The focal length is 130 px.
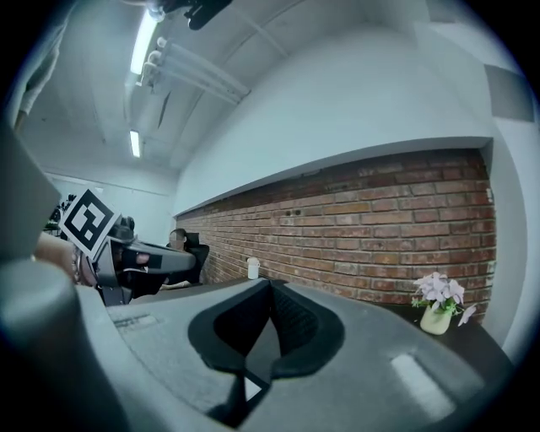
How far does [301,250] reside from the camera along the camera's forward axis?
708mm

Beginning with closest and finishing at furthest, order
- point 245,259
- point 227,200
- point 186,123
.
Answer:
point 245,259
point 227,200
point 186,123

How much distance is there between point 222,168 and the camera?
130.0cm

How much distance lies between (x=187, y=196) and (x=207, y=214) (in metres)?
1.002

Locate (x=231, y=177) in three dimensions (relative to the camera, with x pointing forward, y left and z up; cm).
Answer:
(111.5, 35.7, 35.6)

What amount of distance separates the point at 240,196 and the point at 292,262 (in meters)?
0.785

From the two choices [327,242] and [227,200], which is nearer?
[327,242]

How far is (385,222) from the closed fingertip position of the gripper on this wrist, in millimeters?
614

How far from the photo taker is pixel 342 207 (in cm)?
58.9

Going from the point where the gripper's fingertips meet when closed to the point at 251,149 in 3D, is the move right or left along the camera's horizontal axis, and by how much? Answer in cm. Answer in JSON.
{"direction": "left", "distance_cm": 14.5}

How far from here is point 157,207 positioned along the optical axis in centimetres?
328.9

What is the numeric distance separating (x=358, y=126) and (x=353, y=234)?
50.9 centimetres

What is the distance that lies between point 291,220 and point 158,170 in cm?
493.0

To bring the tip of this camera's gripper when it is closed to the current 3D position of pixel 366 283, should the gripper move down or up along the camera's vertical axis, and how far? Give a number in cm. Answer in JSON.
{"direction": "down", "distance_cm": 25.4}

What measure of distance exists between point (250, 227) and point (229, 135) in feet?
3.805

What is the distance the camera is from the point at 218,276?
4.304 feet

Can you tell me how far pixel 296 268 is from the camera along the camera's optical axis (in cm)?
70.7

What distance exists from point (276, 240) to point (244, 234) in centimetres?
36.2

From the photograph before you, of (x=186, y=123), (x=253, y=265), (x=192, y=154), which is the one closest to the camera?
(x=253, y=265)

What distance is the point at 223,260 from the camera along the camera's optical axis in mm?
1275

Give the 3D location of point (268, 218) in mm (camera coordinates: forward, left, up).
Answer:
(919, 12, -14)

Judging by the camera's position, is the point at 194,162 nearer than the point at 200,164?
No

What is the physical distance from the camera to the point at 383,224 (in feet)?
1.480

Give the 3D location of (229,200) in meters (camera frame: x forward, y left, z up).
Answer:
(1.338, 0.440, 0.172)

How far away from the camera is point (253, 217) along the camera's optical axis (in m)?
1.032

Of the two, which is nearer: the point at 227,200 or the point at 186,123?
the point at 227,200

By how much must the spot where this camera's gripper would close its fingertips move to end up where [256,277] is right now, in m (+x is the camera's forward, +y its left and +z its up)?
(0.686, 0.088, -0.352)
